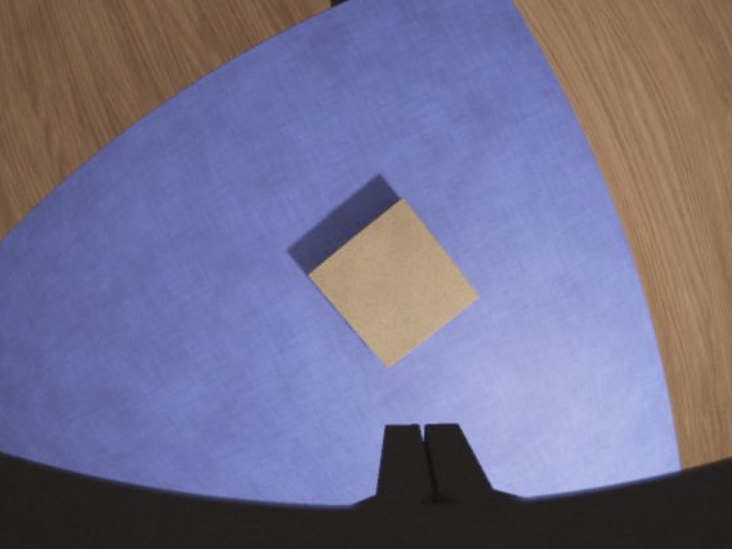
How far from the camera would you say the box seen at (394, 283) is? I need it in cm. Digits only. 38.2
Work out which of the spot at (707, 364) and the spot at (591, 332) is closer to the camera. spot at (591, 332)
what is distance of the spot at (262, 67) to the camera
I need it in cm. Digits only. 37.8
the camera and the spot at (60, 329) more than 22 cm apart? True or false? true
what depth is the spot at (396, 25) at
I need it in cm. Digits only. 37.3
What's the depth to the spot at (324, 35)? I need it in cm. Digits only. 37.4
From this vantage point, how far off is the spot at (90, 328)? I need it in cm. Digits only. 41.5
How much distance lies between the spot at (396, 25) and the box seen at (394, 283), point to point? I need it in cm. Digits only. 25.1
